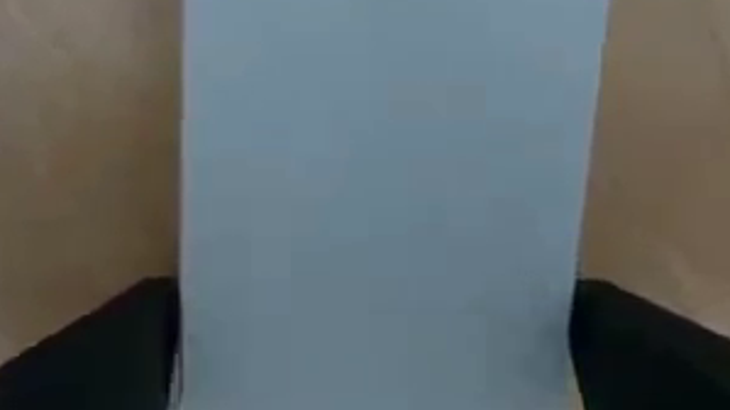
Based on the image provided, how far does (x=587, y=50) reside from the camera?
9.6cm

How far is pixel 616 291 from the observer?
0.101m

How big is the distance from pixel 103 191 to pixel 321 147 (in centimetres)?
3.3

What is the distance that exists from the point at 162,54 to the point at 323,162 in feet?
0.091

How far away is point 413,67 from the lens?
9.4cm

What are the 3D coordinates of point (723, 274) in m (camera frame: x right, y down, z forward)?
(0.050, 0.010, 0.114)

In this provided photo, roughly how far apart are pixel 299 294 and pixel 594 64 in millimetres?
46

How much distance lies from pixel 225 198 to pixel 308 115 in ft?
0.047

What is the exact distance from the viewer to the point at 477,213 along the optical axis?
0.099m

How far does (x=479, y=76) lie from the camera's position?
95 mm

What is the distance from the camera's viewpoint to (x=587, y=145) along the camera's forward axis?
0.324 ft

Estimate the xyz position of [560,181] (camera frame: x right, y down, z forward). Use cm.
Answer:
(2.4, -0.3, 9.9)

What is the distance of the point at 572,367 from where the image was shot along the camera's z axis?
10.7 centimetres

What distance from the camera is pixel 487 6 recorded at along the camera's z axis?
0.093 m

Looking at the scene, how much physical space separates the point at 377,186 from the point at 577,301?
0.031m

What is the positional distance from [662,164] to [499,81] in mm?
30

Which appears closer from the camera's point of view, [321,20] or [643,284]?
[321,20]

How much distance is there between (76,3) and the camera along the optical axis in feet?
0.334

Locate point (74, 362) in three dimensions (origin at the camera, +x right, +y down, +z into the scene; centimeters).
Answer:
(-2.8, 1.5, 7.5)

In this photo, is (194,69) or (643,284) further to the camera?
(643,284)
